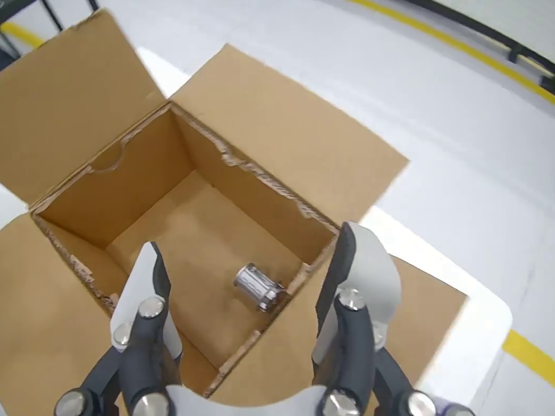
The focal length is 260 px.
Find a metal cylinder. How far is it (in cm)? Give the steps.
Position in the image: (250, 279)
Opposite edges: (241, 269), (275, 302)
Span in pixels = √((275 - 241)² + (302 - 269)²) = 47 px
True span ≈ 6.8 cm
Depth = focal length × true span / span in pixels = 260 × 6.8 / 47 = 37.6 cm
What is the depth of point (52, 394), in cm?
22.0
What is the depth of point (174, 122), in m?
0.377
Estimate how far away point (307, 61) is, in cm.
149.4
